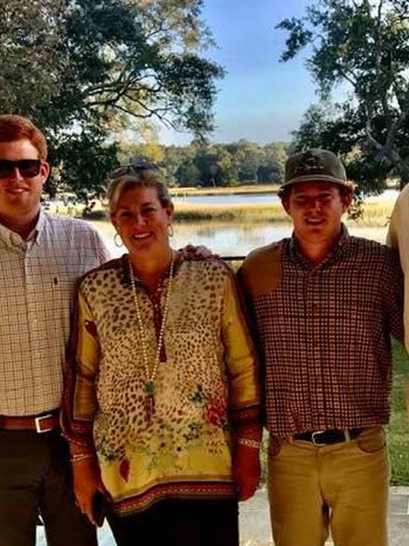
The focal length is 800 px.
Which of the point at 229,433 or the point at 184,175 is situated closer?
the point at 229,433

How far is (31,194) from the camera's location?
2.23 meters

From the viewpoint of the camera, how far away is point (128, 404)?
210 centimetres

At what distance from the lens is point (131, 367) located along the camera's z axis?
6.88ft

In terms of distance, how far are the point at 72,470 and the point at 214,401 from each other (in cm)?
46

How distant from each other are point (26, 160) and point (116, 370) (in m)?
0.61

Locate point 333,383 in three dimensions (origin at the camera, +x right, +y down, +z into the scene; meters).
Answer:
(0.34, 0.29, 2.07)

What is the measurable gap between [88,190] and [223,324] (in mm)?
13719

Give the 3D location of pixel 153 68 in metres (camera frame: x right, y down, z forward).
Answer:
(-0.98, -3.96, 15.92)

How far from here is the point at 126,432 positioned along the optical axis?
210cm

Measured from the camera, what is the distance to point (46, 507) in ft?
7.49

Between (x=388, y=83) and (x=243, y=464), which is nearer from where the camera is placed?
(x=243, y=464)

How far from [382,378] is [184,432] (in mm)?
548

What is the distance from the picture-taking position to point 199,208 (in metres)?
8.91

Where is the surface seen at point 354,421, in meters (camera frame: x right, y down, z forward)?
(0.40, 0.39, 2.07)

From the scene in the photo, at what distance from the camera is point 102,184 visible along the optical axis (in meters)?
15.1

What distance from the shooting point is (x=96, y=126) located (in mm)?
15724

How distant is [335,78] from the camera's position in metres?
13.2

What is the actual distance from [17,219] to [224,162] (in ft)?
39.2

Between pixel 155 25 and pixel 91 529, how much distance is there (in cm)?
1498
